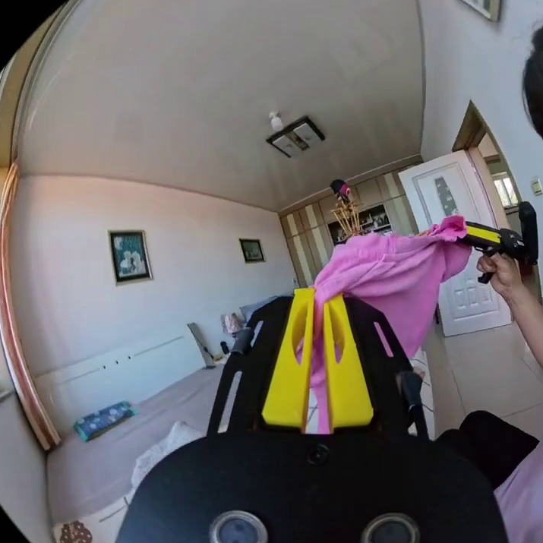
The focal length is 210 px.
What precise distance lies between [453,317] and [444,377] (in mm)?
1087

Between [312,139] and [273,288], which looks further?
[273,288]

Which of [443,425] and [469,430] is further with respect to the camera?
[443,425]

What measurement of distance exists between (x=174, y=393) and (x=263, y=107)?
3438mm

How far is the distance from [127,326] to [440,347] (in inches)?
158.92

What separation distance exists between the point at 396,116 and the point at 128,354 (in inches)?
196.95

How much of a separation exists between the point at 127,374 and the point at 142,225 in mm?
2053

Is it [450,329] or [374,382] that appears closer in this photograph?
[374,382]

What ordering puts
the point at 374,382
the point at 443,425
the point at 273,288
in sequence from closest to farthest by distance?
the point at 374,382, the point at 443,425, the point at 273,288

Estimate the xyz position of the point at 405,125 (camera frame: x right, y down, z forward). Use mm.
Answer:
(2158, -2602, 2706)

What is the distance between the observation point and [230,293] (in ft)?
12.461

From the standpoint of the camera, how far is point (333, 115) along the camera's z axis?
2.510 m

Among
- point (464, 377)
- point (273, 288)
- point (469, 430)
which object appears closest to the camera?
point (469, 430)

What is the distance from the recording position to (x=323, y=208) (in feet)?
16.782

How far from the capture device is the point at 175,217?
3432 mm

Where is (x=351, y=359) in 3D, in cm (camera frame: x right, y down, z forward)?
(3.0, 3.4, 7.4)

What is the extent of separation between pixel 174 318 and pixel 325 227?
13.007ft

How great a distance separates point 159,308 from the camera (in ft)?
8.973

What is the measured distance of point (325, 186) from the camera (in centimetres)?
491.0

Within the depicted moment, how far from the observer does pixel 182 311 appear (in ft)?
9.812

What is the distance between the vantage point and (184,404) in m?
1.620

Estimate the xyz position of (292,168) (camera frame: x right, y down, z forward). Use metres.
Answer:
(0.338, -1.998, 3.874)

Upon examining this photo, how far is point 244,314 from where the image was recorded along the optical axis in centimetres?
348.5
